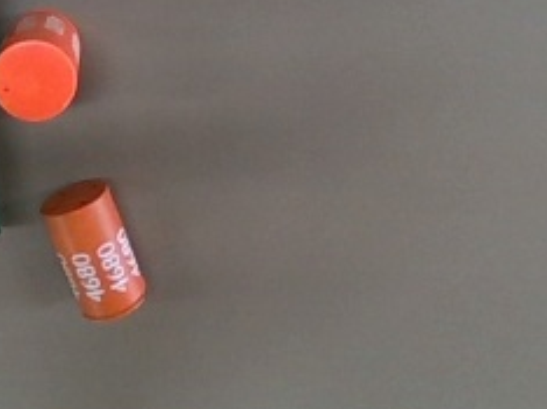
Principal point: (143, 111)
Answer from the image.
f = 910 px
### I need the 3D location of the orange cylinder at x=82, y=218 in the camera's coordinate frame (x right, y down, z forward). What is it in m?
-0.037, 0.066, 0.557

